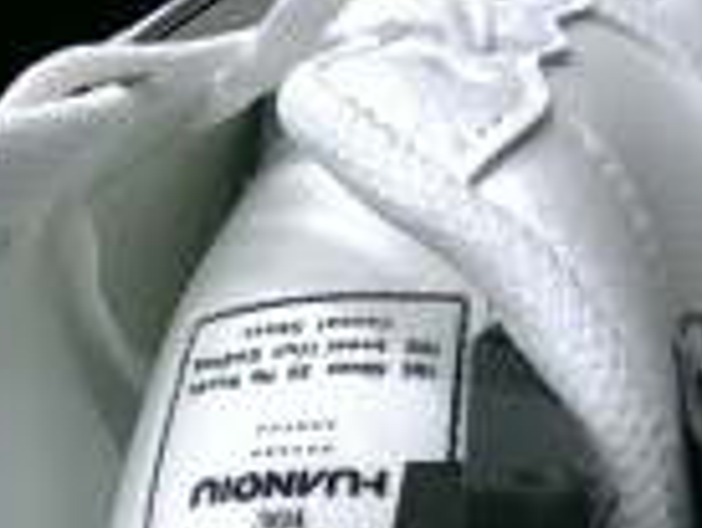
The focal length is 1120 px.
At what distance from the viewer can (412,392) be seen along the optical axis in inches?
4.16

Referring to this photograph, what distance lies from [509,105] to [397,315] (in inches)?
0.95

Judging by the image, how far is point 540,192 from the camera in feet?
0.321

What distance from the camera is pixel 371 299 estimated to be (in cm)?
11.8

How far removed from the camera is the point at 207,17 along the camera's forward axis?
50.0 cm

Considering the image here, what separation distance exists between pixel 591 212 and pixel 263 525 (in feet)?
0.131

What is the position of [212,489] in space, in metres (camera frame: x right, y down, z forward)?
(-0.012, 0.020, 0.102)

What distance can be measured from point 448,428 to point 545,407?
17 millimetres

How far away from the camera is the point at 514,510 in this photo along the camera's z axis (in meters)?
0.074

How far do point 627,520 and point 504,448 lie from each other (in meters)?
0.013

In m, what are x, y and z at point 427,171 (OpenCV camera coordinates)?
(0.007, -0.008, 0.100)

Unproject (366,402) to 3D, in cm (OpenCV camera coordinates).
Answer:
(0.2, 1.3, 10.5)

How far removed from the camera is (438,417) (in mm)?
103

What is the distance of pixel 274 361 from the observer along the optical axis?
11.4 centimetres

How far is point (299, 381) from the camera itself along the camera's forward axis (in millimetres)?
109

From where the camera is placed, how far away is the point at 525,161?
0.337 feet
